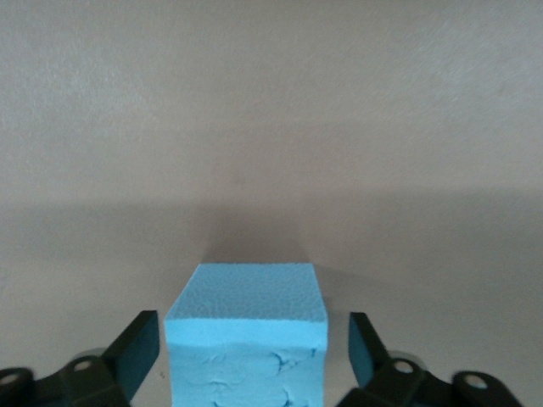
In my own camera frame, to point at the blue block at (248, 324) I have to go up.
